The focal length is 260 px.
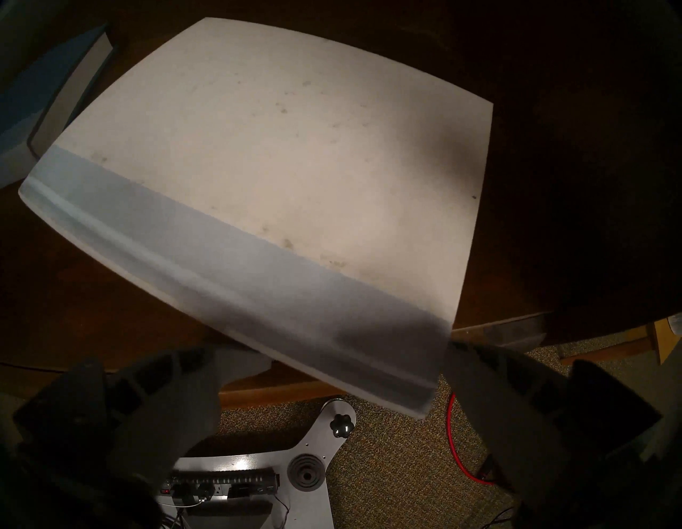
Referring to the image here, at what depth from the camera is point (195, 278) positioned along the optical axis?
0.091 m

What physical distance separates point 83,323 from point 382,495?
944 mm

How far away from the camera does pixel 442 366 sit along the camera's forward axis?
9.5 cm

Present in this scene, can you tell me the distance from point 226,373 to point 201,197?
2.75 inches

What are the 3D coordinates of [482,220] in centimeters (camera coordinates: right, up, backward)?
(8.4, 2.4, -14.3)

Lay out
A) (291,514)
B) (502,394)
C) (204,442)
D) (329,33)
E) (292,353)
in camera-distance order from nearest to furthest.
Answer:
(502,394) < (292,353) < (329,33) < (291,514) < (204,442)

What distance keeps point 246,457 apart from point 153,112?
0.797 metres

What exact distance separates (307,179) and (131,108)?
11.2cm

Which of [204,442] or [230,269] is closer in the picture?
[230,269]

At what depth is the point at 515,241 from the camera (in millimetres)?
140

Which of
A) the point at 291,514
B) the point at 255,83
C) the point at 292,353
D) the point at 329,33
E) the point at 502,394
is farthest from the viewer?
the point at 291,514

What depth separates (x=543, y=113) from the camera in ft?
0.443

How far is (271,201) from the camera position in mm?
105

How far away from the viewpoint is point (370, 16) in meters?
0.209

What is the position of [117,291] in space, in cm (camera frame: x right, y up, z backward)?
(-10.3, -1.4, -10.8)

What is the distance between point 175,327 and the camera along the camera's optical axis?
4.20 inches

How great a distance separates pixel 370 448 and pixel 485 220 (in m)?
0.846

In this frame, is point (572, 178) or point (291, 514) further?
point (291, 514)

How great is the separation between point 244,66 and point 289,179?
3.55 inches

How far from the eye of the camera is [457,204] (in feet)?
0.374

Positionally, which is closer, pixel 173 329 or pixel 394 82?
pixel 173 329

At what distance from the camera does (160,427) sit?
5.7 cm

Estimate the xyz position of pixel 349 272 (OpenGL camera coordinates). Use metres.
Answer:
(0.005, -0.004, -0.098)
